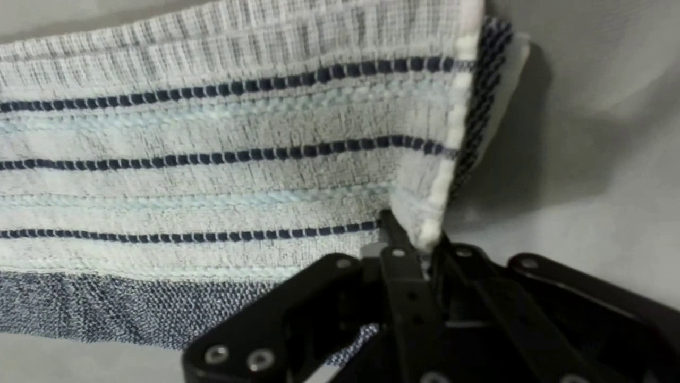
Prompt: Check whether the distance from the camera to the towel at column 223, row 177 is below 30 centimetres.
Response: yes

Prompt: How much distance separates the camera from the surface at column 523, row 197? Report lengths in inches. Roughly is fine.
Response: 7 inches, roughly.

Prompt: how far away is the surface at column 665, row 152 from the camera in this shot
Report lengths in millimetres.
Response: It's about 149 millimetres away.

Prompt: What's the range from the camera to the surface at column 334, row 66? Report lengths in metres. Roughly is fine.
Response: Roughly 0.14 metres from the viewpoint.

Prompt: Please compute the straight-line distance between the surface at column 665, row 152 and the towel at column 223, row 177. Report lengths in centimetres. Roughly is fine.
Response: The distance is about 18 centimetres.

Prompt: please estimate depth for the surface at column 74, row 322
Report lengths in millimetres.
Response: Estimated at 234 millimetres.

